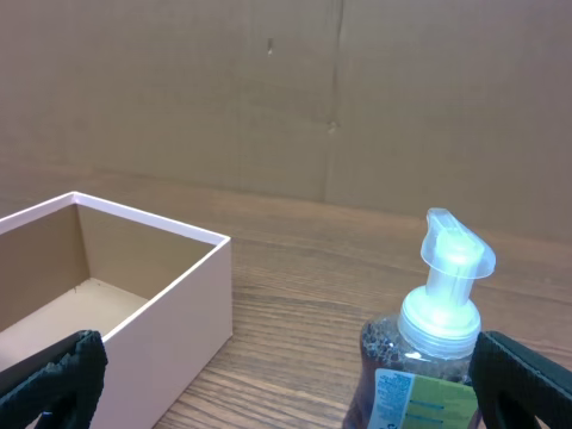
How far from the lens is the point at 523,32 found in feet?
1.58

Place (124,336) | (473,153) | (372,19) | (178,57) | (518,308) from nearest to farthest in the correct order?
(124,336) → (518,308) → (372,19) → (473,153) → (178,57)

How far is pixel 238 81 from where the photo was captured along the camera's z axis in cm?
60.1

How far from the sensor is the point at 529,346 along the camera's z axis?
0.37 metres

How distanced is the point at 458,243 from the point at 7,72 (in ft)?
2.72

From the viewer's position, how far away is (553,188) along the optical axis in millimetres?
548

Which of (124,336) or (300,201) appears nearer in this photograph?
(124,336)

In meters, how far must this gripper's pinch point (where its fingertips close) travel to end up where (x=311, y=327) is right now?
0.30

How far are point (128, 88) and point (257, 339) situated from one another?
503 millimetres

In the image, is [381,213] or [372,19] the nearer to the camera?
[372,19]

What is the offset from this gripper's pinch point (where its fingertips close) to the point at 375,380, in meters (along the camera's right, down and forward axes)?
(0.052, 0.061, 0.126)

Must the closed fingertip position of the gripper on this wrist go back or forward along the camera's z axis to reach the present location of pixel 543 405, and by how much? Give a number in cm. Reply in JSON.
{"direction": "back", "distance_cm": 2.5}

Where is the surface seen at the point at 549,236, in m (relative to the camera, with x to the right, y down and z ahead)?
(0.394, 0.033, 0.576)

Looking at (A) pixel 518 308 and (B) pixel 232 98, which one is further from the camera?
(B) pixel 232 98

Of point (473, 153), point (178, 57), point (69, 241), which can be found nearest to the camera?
point (69, 241)

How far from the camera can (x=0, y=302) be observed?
0.34 m

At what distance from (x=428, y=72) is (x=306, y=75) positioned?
0.17 metres

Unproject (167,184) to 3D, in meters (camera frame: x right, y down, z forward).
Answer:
(-0.212, -0.054, 0.689)

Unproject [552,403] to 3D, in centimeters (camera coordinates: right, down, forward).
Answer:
(4.7, 3.3, 6.7)

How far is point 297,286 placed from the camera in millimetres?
437

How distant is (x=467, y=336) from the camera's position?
0.670 feet

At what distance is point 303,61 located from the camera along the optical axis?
1.853 ft

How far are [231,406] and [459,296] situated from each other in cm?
19.3

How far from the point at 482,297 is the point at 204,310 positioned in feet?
1.04

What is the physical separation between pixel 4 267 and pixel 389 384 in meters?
0.33

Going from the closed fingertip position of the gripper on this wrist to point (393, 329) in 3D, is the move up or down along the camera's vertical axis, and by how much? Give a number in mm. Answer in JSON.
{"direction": "down", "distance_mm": 32}

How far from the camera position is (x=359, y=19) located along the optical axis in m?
0.52
